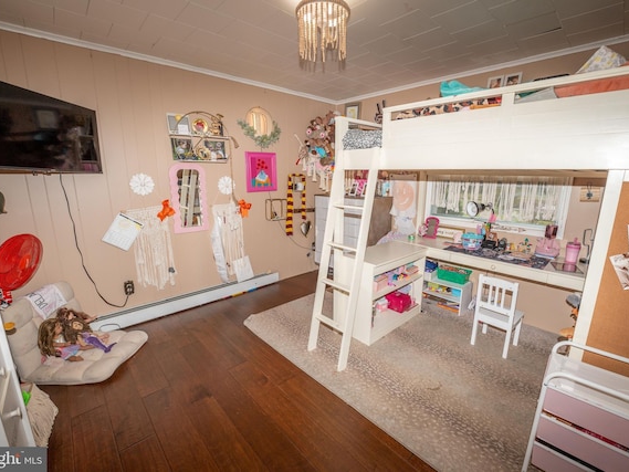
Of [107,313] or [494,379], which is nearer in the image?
[494,379]

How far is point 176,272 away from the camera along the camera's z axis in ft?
11.0

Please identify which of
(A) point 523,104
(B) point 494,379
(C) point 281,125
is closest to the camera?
(A) point 523,104

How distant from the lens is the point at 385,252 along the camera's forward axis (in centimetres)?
290

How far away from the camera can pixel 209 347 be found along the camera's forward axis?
8.78 ft

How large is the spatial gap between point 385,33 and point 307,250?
3117mm

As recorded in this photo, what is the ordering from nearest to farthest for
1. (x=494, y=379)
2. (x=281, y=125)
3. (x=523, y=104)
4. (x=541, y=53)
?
(x=523, y=104) < (x=494, y=379) < (x=541, y=53) < (x=281, y=125)

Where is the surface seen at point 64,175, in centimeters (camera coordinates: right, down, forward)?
(-224, -55, 261)

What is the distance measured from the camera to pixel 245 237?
3.88 m

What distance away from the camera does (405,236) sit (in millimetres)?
3768

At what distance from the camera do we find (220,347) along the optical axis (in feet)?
8.78

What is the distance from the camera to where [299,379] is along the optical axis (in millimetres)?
2248

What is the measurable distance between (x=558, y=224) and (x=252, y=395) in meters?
3.25

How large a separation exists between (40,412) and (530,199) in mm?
4364

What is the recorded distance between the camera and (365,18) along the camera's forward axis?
6.80 ft

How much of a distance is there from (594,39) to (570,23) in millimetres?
458

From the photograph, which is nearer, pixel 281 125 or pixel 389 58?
pixel 389 58

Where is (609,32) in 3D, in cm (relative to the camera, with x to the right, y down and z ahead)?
(239, -165, 218)

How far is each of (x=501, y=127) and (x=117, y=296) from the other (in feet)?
12.2

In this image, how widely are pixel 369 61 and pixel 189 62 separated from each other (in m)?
1.89

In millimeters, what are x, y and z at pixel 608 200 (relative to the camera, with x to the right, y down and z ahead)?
(1535, -184, 1405)

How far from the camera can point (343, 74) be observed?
327 cm

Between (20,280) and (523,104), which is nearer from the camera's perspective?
(523,104)
